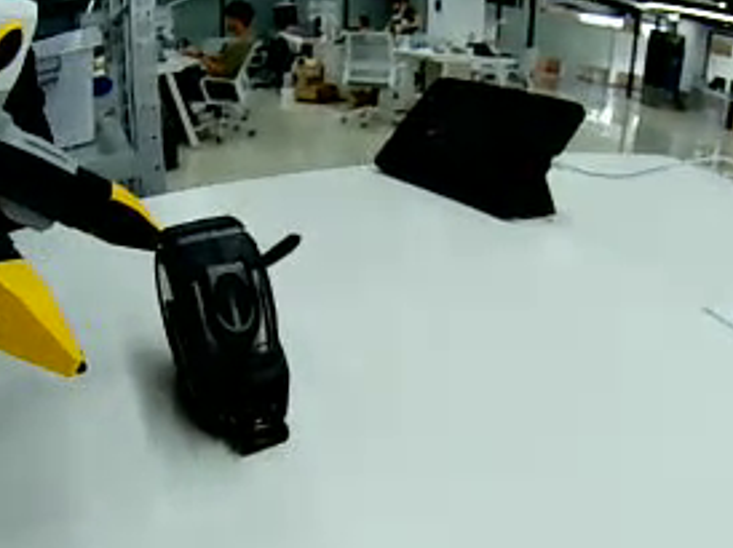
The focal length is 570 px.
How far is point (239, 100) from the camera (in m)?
4.236
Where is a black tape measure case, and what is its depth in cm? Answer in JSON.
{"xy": [212, 268], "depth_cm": 23.2}
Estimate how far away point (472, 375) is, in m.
0.303
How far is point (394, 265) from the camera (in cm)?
42.3
